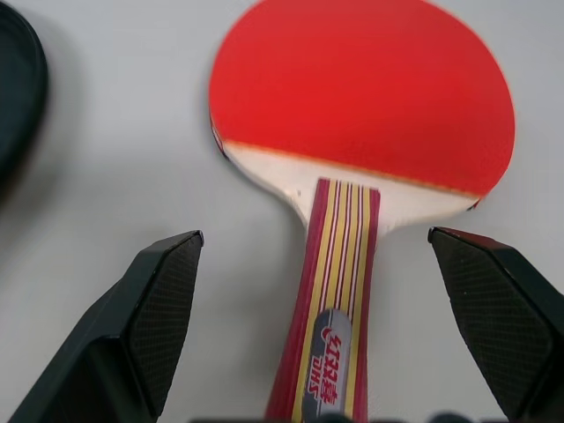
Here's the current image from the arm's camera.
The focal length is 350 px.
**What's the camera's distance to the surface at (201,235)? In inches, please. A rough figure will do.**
approx. 4 inches

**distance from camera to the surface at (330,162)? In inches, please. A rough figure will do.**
approx. 6 inches

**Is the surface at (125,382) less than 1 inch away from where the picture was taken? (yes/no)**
no

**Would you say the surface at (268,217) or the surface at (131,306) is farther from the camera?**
the surface at (268,217)

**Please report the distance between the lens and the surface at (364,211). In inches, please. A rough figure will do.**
approx. 5 inches

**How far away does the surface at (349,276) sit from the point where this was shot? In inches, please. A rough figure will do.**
approx. 5 inches

